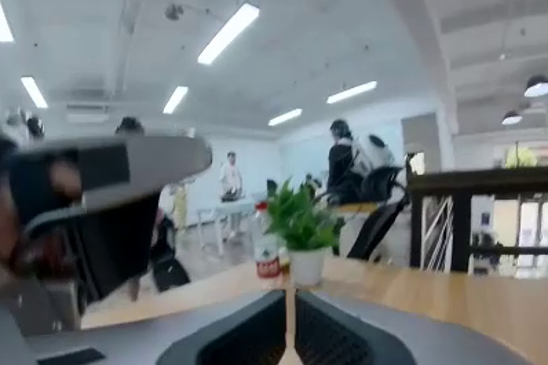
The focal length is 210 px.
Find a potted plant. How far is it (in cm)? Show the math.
Location: (304, 226)
Endpoints: (283, 185), (322, 266)
Span in the image = sqrt((322 - 283)^2 + (266 - 185)^2) = 90 px
Real span: about 23.7 cm
Distance from the camera = focal length * real span / span in the image = 210 * 23.7 / 90 = 55.3 cm
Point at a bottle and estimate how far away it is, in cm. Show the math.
Location: (265, 241)
Endpoints: (261, 203), (268, 277)
Span in the image = sqrt((268 - 261)^2 + (277 - 203)^2) = 74 px
Real span: about 19.3 cm
Distance from the camera = focal length * real span / span in the image = 210 * 19.3 / 74 = 54.8 cm
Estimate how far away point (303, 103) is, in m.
6.183
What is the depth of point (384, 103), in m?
4.882
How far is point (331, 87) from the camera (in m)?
5.587
